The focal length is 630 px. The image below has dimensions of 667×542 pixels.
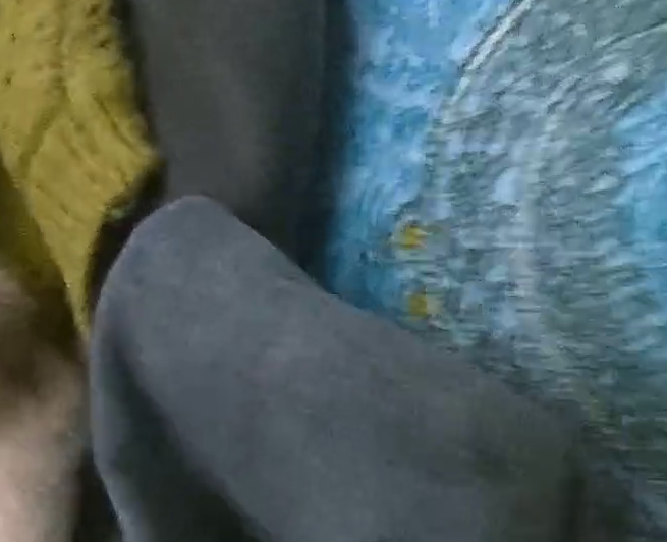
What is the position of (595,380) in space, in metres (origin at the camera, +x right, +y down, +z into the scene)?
(0.053, 0.022, 0.119)

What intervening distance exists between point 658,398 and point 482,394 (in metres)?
0.038

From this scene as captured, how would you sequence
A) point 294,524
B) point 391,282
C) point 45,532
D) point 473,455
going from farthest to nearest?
1. point 45,532
2. point 391,282
3. point 294,524
4. point 473,455

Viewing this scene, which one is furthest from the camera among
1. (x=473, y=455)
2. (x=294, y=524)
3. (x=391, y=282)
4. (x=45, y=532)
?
(x=45, y=532)

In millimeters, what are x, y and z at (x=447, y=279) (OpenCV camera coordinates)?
(26, 2, 141)

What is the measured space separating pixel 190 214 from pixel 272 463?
0.054 m

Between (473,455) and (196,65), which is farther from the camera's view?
(196,65)

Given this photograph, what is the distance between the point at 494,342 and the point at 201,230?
68 millimetres

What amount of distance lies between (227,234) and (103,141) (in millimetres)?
40

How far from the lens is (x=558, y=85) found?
0.125m

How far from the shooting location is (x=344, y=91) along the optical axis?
0.526 feet

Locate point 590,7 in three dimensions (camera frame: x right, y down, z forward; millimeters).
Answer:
(51, -60, 120)

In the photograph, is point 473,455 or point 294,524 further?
point 294,524

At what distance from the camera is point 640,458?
112mm

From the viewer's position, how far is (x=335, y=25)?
16.4 centimetres

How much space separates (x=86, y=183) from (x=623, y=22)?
121mm

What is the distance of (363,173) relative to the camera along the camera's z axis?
0.156m

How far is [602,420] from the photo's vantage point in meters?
0.117

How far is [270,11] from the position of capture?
0.136m

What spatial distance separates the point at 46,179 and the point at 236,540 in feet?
0.320

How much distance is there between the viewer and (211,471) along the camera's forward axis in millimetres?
137

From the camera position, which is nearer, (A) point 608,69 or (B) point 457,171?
(A) point 608,69

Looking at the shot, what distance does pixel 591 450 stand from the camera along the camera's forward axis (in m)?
0.119
